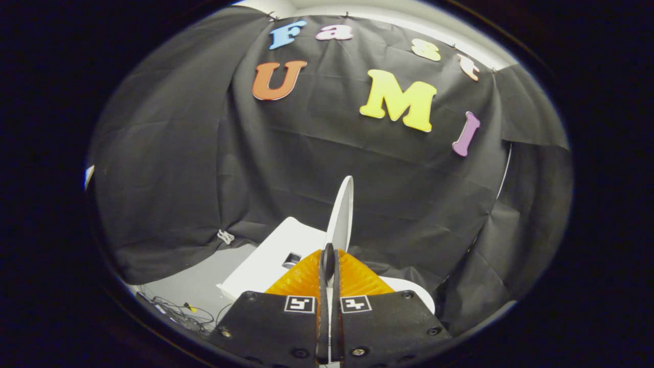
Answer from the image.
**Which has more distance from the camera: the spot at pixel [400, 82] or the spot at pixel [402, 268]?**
spot at pixel [402, 268]

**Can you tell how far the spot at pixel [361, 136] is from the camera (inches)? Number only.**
32.1

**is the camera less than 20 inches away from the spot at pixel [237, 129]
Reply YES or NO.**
NO.

